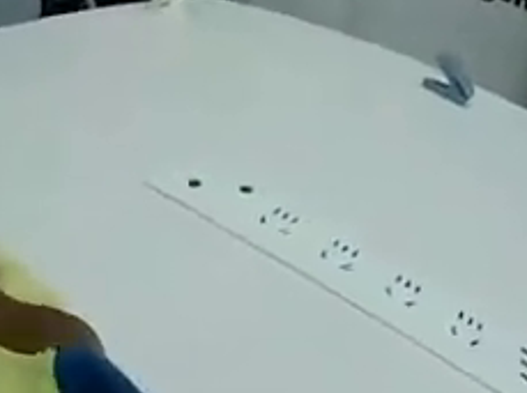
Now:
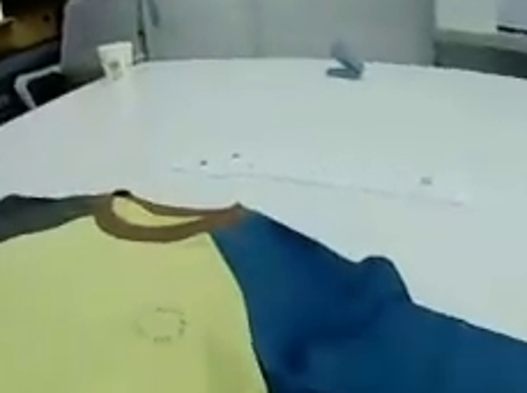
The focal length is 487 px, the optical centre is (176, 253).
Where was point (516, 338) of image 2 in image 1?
out of view
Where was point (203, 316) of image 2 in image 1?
out of view
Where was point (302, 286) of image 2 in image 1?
out of view
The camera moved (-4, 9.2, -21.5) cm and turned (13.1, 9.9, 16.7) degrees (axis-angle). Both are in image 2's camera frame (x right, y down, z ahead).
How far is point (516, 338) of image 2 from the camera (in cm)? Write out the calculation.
In image 1: out of view, so can't triangulate
Estimated depth ≈ 23.8 cm
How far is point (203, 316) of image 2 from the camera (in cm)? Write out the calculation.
In image 1: out of view, so can't triangulate
Estimated depth ≈ 30.0 cm
